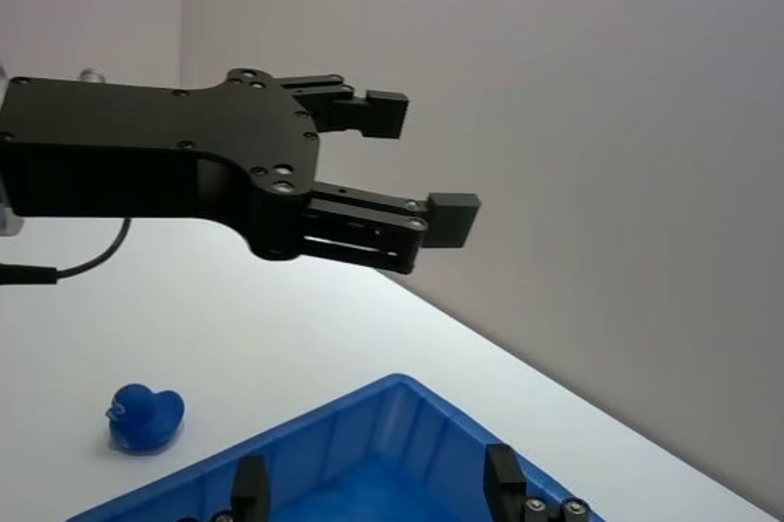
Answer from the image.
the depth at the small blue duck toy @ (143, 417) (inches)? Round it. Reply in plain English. Seen from the camera, the small blue duck toy @ (143, 417) lies at a depth of 14 inches.
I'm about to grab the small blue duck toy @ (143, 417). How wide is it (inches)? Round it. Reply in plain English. In reality, the small blue duck toy @ (143, 417) is 2 inches wide.
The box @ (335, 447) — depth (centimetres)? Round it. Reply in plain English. Looking through the camera, the box @ (335, 447) is about 35 centimetres away.
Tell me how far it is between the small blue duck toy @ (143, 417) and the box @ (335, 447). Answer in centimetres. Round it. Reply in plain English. Between the small blue duck toy @ (143, 417) and the box @ (335, 447), the distance is 13 centimetres.
